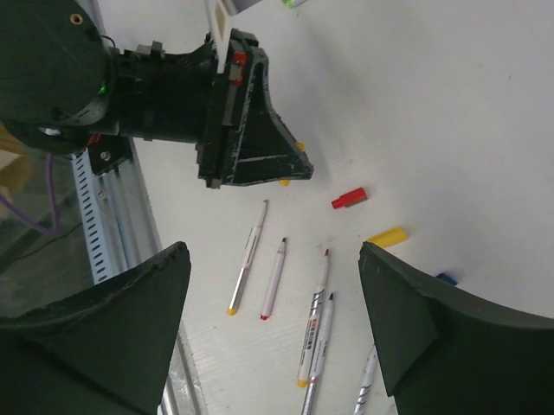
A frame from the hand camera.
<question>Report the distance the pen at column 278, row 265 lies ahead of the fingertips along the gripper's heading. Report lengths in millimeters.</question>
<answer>Close to 98 millimeters.</answer>
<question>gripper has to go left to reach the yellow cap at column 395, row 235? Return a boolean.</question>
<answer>False</answer>
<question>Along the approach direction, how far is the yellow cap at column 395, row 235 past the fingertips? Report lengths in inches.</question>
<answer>Close to 4 inches.</answer>
